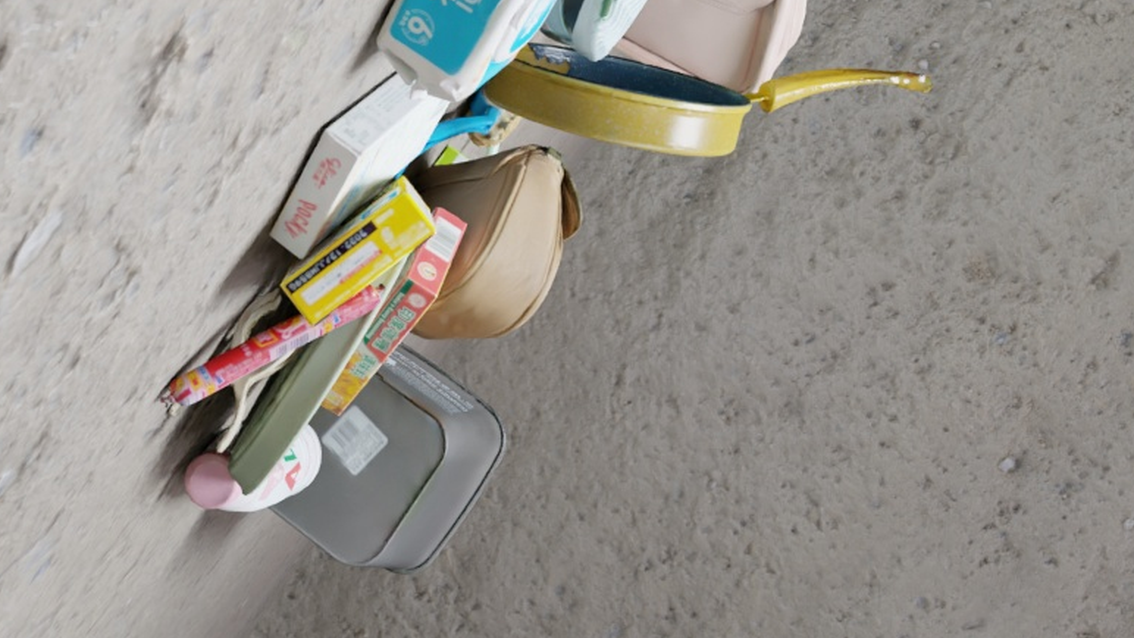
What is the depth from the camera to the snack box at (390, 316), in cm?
94.6
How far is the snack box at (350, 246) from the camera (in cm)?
79.7
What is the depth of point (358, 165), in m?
0.783
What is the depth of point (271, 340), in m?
0.794
